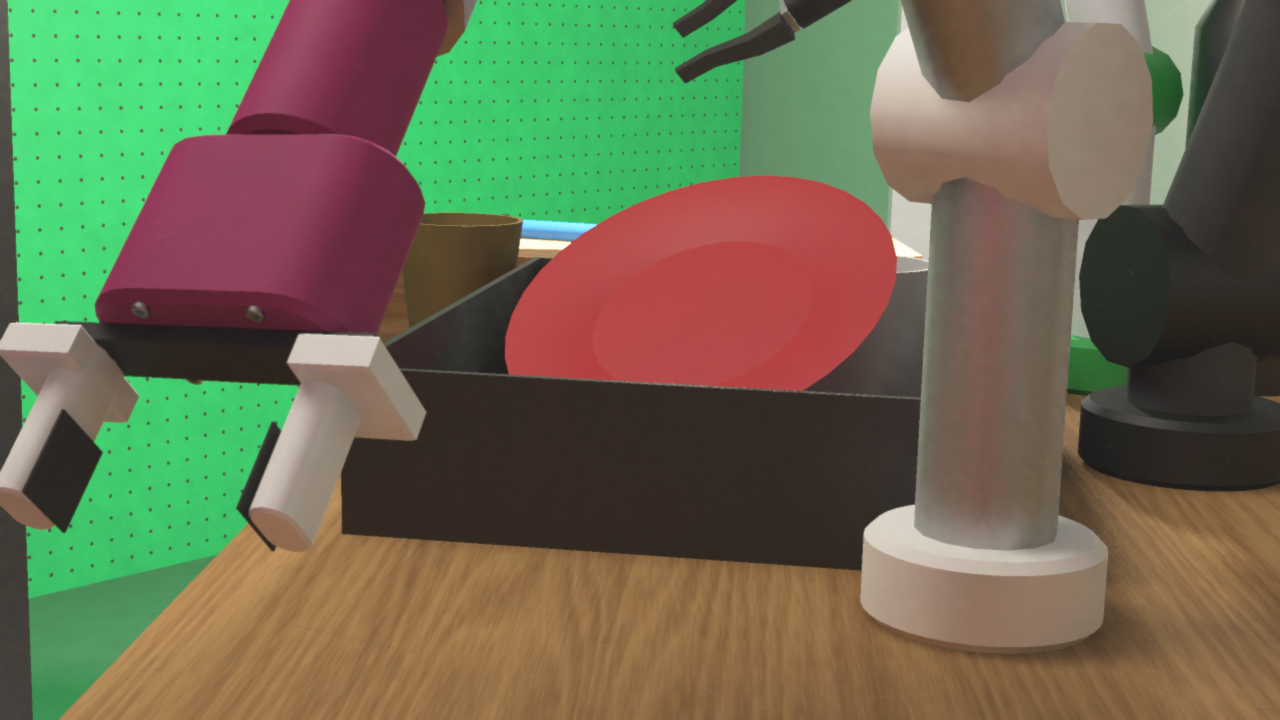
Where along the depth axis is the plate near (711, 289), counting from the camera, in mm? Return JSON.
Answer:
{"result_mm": 972}
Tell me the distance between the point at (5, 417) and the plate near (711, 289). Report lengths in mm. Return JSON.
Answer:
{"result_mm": 642}
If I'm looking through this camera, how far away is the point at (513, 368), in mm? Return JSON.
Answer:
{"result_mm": 952}
